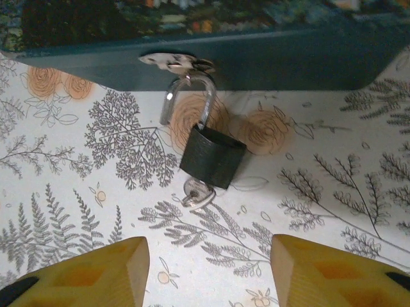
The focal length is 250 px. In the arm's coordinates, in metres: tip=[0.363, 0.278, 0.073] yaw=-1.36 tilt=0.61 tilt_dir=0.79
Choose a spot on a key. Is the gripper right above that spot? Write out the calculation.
Key: pixel (195, 192)
Spot straight below the gripper: (244, 218)
Offset right in the picture ≈ -0.031 m
Offset up in the picture ≈ 0.015 m
Picture right, in the arm's axes = (cos(yaw), sin(yaw)) = (cos(-1.36), sin(-1.36)) = (0.209, -0.978)
Picture up, in the arm's axes = (-sin(yaw), cos(yaw)) = (0.978, 0.209)
Move = offset right × picture right + offset up × picture up = -0.031 × (0.209, -0.978) + 0.015 × (0.978, 0.209) = (0.008, 0.033) m
Goal = tip + move = (0.363, 0.278) + (0.008, 0.033) = (0.371, 0.311) m
Distance to move = √(0.008² + 0.033²) = 0.034 m
Lined up (within 0.02 m)? 0.034 ≥ 0.02, so no
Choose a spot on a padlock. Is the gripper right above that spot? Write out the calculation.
Padlock: pixel (212, 156)
Spot straight below the gripper: (244, 218)
Offset right in the picture ≈ -0.011 m
Offset up in the picture ≈ 0.036 m
Picture right, in the arm's axes = (cos(yaw), sin(yaw)) = (cos(-1.36), sin(-1.36)) = (0.209, -0.978)
Picture up, in the arm's axes = (-sin(yaw), cos(yaw)) = (0.978, 0.209)
Move = offset right × picture right + offset up × picture up = -0.011 × (0.209, -0.978) + 0.036 × (0.978, 0.209) = (0.033, 0.018) m
Goal = tip + move = (0.363, 0.278) + (0.033, 0.018) = (0.396, 0.296) m
Distance to move = √(0.033² + 0.018²) = 0.038 m
Lined up (within 0.02 m)? 0.038 ≥ 0.02, so no
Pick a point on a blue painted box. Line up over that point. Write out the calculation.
Blue painted box: pixel (269, 60)
Spot straight below the gripper: (244, 218)
Offset right in the picture ≈ 0.023 m
Offset up in the picture ≈ 0.071 m
Picture right, in the arm's axes = (cos(yaw), sin(yaw)) = (cos(-1.36), sin(-1.36)) = (0.209, -0.978)
Picture up, in the arm's axes = (-sin(yaw), cos(yaw)) = (0.978, 0.209)
Move = offset right × picture right + offset up × picture up = 0.023 × (0.209, -0.978) + 0.071 × (0.978, 0.209) = (0.074, -0.008) m
Goal = tip + move = (0.363, 0.278) + (0.074, -0.008) = (0.437, 0.270) m
Distance to move = √(0.074² + (-0.008)²) = 0.074 m
Lined up before moving (within 0.02 m)? 0.074 ≥ 0.02, so no
